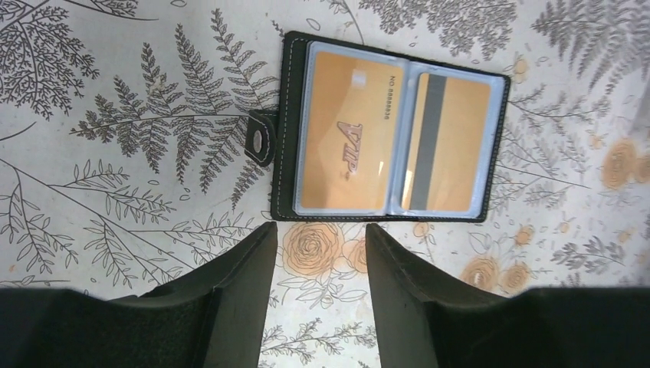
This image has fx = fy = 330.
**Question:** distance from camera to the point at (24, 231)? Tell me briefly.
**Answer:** Looking through the camera, the point at (24, 231) is about 15.3 cm away.

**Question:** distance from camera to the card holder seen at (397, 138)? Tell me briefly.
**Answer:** Looking through the camera, the card holder seen at (397, 138) is about 20.0 cm away.

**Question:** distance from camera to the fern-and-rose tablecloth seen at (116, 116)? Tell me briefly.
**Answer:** Looking through the camera, the fern-and-rose tablecloth seen at (116, 116) is about 15.6 cm away.

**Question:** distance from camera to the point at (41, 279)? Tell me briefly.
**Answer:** Looking through the camera, the point at (41, 279) is about 16.0 cm away.

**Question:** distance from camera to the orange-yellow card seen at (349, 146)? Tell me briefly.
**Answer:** Looking through the camera, the orange-yellow card seen at (349, 146) is about 19.0 cm away.

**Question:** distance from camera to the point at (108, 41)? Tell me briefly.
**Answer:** Looking through the camera, the point at (108, 41) is about 14.9 cm away.

